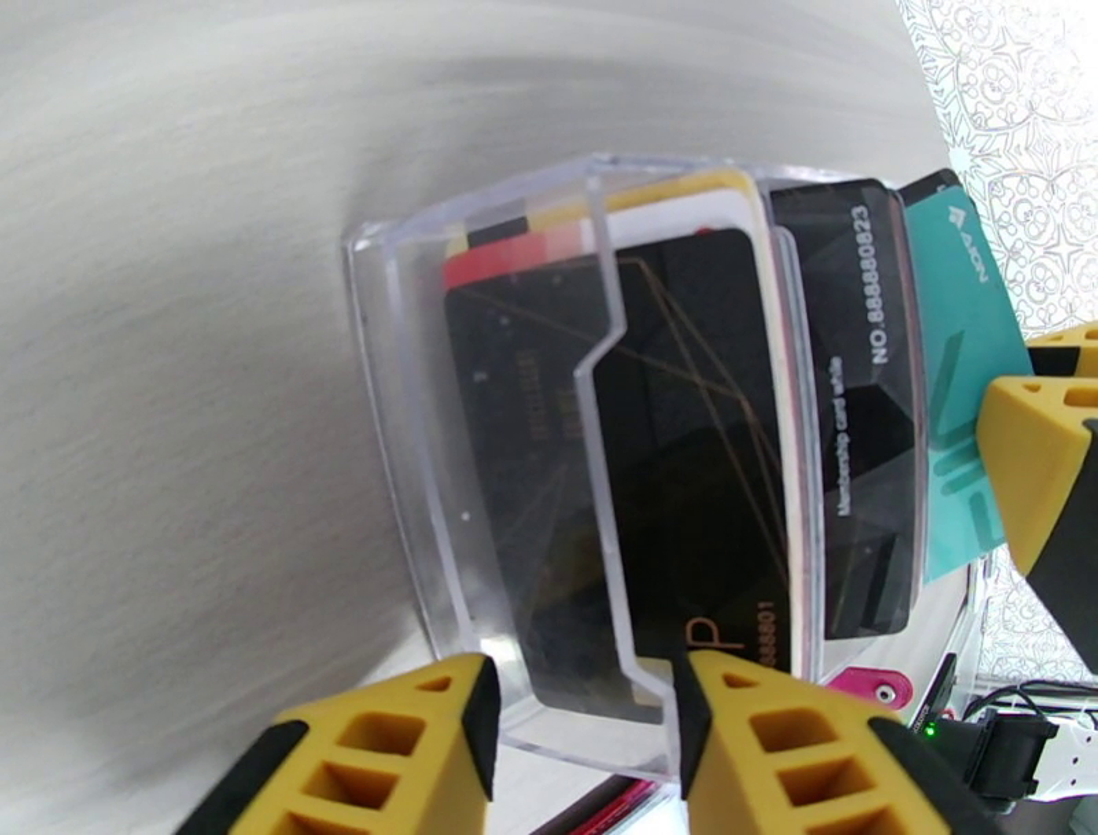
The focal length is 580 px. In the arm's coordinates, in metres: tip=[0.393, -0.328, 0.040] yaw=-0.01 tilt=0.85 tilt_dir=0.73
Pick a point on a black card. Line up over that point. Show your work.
Black card: pixel (686, 455)
Going straight down, the gripper lands at: (549, 680)
Gap right in the image ≈ 0.004 m
Gap up in the image ≈ 0.041 m
Image right, in the arm's axes = (cos(yaw), sin(yaw)) = (cos(-0.01), sin(-0.01)) = (1.000, -0.010)
Image up, in the arm's axes = (-sin(yaw), cos(yaw)) = (0.010, 1.000)
Move = gap right × image right + gap up × image up = 0.004 × (1.000, -0.010) + 0.041 × (0.010, 1.000) = (0.004, 0.041) m
Goal = tip + move = (0.393, -0.328) + (0.004, 0.041) = (0.397, -0.287) m
Distance to move = √(0.004² + 0.041²) = 0.041 m
Already lined up (within 0.02 m)? 0.041 ≥ 0.02, so no
